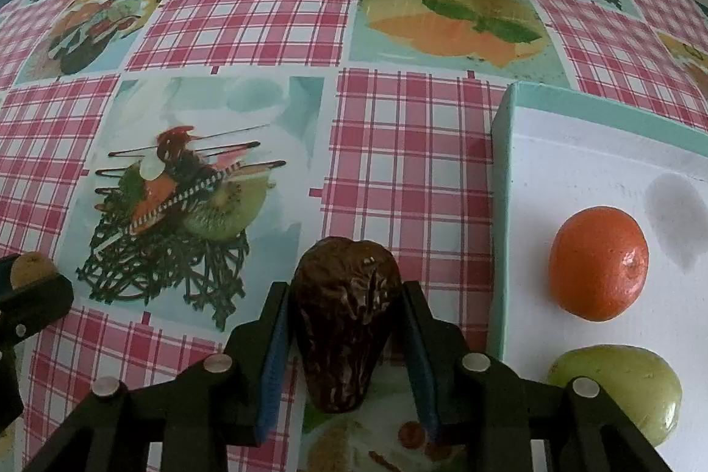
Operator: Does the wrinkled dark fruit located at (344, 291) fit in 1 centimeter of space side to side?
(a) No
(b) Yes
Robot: (a)
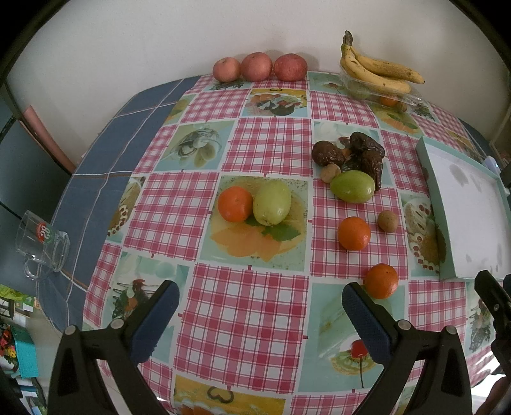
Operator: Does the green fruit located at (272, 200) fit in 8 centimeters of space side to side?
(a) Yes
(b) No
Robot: (a)
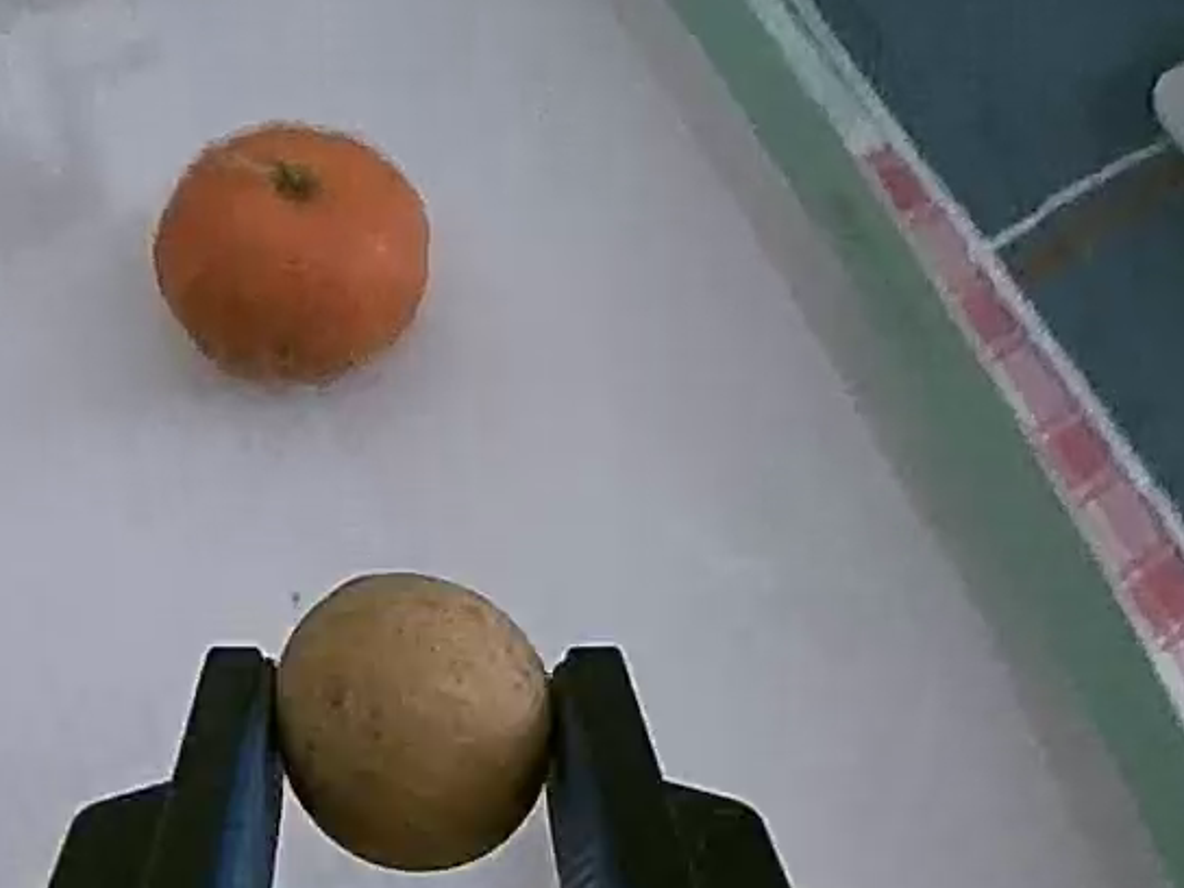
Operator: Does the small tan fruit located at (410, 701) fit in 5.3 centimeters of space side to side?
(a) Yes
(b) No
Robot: (a)
